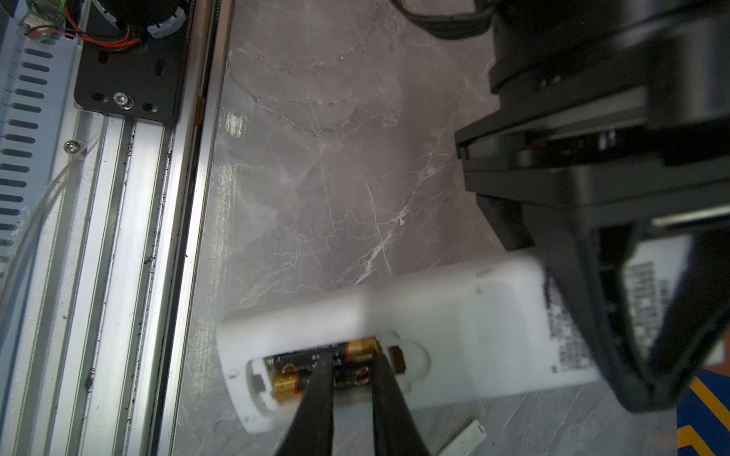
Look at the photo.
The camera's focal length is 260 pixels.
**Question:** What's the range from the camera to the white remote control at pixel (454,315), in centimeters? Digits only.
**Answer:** 8.9

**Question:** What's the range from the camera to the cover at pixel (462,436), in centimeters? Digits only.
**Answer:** 28.6

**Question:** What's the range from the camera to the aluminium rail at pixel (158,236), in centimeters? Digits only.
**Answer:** 22.4

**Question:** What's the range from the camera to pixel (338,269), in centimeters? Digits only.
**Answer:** 26.4

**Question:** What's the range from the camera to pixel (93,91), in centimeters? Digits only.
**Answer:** 20.9

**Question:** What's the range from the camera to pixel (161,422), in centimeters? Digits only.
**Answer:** 21.6

